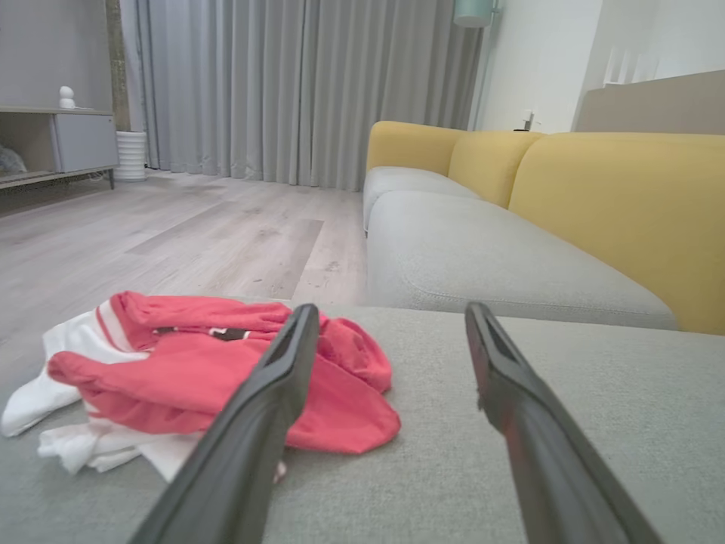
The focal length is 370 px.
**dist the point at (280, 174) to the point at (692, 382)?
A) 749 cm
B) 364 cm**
B

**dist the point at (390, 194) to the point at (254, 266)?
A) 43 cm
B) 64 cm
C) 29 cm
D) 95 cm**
B

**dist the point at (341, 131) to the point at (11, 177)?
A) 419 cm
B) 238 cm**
B

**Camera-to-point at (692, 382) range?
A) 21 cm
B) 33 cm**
B

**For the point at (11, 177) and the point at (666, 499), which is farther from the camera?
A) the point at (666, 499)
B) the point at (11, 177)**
B

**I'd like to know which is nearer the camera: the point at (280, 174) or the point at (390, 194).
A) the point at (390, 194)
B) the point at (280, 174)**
A

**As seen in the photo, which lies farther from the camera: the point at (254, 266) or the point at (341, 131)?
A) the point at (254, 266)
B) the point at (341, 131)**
B

